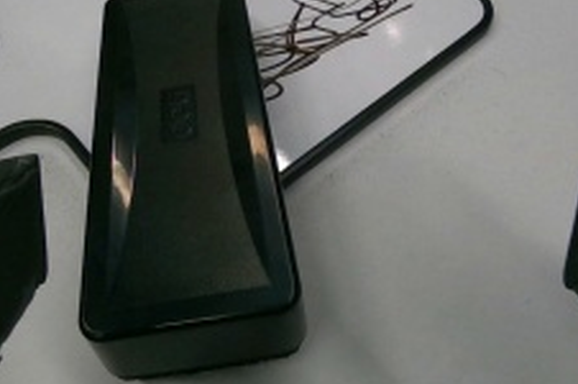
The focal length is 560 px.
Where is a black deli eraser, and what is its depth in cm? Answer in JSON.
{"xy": [190, 305], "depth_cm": 12.0}
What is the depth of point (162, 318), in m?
0.119
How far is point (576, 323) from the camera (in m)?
0.140
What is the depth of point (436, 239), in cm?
15.9
